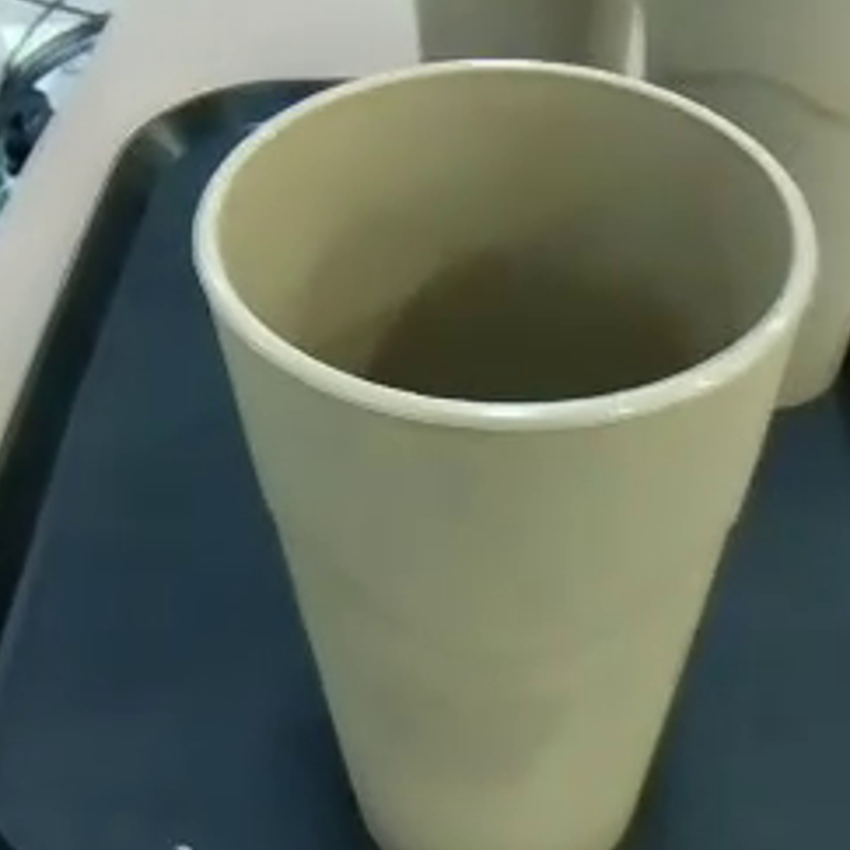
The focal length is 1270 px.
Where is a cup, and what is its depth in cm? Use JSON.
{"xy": [508, 288], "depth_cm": 22.9}
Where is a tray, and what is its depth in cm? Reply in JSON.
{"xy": [120, 708], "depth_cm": 30.1}
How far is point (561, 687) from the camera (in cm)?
19.7
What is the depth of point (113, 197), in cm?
42.1
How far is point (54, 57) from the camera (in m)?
0.70
